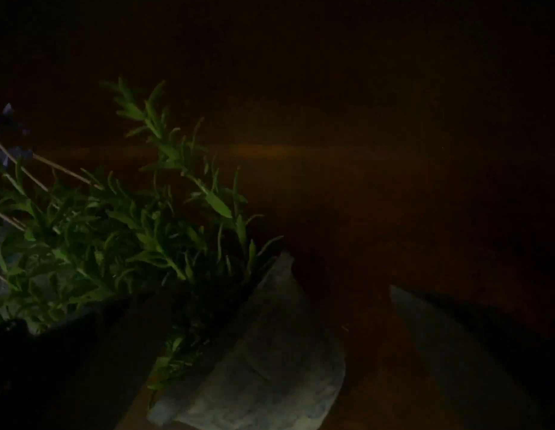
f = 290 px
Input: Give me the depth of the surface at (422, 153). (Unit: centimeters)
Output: Depth: 26.1 centimeters.
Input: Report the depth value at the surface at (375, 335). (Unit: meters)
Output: 0.178 meters from the camera.
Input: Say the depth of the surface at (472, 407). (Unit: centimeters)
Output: 6.5 centimeters or so.
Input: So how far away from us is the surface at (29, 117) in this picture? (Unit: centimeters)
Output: I'd estimate 33.9 centimeters.
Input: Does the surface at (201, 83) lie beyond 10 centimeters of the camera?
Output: Yes
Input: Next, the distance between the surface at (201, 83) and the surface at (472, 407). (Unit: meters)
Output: Best guess: 0.284 meters.
